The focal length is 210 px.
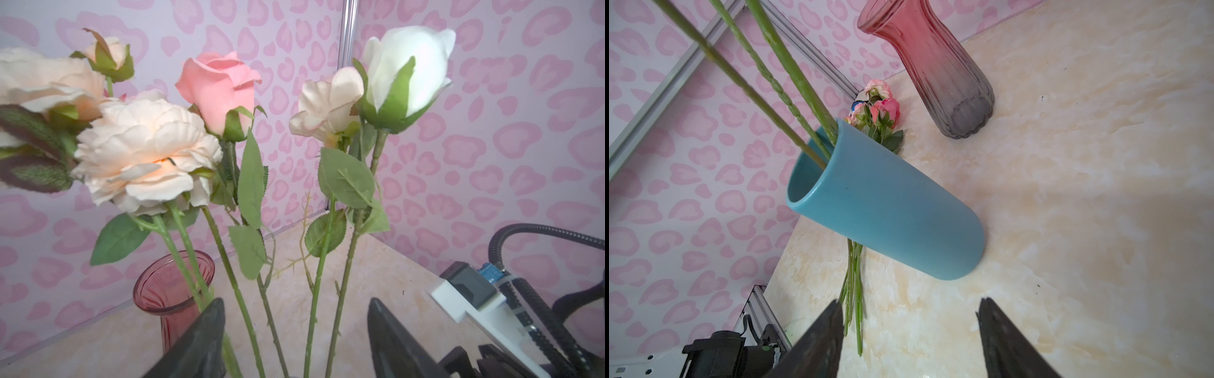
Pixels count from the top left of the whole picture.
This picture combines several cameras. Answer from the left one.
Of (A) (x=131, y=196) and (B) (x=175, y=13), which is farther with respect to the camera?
(B) (x=175, y=13)

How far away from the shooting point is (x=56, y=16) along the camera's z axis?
12.84 inches

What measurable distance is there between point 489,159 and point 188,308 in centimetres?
67.0

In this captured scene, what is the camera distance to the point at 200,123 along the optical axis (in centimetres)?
13.8

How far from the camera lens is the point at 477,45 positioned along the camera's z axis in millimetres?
464

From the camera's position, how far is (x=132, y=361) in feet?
1.28

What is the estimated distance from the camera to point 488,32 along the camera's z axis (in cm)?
44.6

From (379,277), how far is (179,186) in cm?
58.5

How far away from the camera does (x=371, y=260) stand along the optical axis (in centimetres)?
62.4

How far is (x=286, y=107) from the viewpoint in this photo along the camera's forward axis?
63.6 cm

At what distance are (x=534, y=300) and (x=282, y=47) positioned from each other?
0.64 metres

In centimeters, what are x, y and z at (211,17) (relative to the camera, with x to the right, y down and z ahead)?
(-17.7, -34.2, 45.1)

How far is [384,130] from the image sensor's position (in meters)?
0.15

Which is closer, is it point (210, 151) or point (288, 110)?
point (210, 151)

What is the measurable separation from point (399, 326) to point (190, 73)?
17.4 cm

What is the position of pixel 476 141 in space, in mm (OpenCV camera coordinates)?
(434, -107, 504)

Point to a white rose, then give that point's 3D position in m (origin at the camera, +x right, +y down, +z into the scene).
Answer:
(408, 69), at (0.064, -0.063, 0.119)

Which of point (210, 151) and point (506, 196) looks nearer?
point (210, 151)
